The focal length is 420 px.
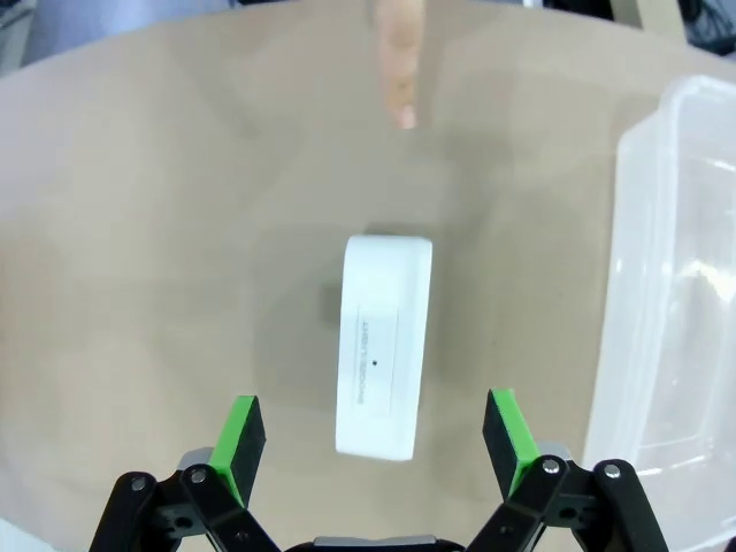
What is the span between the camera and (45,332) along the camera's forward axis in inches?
12.76

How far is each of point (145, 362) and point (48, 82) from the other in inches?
11.48

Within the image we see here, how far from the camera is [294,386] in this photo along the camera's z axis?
31.1 cm

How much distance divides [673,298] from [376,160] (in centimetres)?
26.2

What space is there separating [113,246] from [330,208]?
0.620 feet

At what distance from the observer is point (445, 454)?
1.022ft

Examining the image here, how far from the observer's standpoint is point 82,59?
0.923ft

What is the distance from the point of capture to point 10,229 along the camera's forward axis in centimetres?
31.1

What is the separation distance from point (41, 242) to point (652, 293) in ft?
1.58

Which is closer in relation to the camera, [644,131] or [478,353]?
[644,131]

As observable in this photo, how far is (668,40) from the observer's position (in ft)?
0.81

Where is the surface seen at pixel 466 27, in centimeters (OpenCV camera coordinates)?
(7.2, -18.9, 26.2)

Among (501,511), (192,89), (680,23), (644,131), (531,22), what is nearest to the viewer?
(501,511)

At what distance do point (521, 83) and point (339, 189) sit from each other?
15.4cm

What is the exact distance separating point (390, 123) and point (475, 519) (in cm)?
32.9

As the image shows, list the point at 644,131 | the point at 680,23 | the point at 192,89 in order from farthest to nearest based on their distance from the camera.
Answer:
the point at 680,23
the point at 192,89
the point at 644,131

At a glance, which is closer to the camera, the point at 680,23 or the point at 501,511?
the point at 501,511

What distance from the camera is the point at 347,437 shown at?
239mm

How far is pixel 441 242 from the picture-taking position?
28.8cm

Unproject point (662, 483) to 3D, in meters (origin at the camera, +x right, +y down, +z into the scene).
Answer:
(0.284, 0.192, 0.301)

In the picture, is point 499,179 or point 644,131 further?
point 499,179

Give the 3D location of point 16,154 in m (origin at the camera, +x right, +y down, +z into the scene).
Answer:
(-0.355, -0.131, 0.299)

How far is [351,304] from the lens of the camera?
0.741ft
